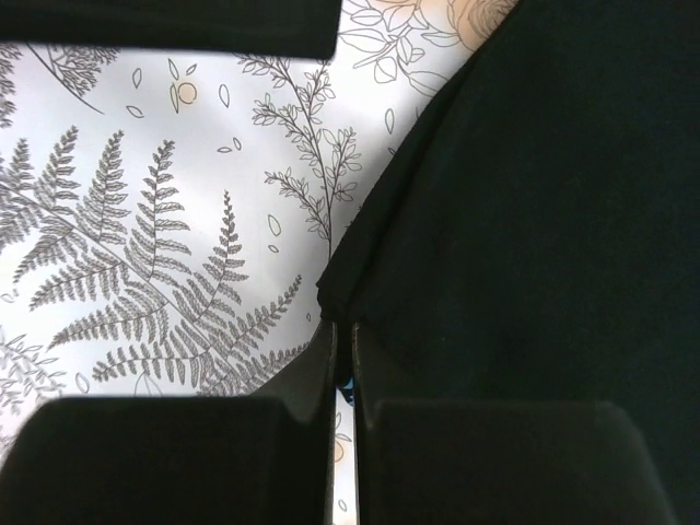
(1) Estimate, in the real 3D scene, the distance from the surface at (93, 350) to the surface at (361, 72).
Options: 9 in | 6 in
Solution: 6 in
(2) How far is the surface at (468, 375) from the surface at (289, 135)?
Options: 3 in | 5 in
Solution: 5 in
(3) Estimate how far from the lens the surface at (118, 35) is.
Solution: 6 in
(4) Report the depth value at the surface at (93, 350).
Options: 7 in | 10 in | 15 in
Solution: 7 in
(5) Work out how far the surface at (361, 72) is from the camera's viewpoint.
Options: 4 in | 6 in | 1 in | 2 in
Solution: 6 in
(6) What's the depth to the surface at (468, 375)?
Options: 12 in | 7 in
Solution: 7 in
(7) Distance of the surface at (385, 88) from the lens?
Options: 9 in | 4 in | 6 in
Solution: 6 in
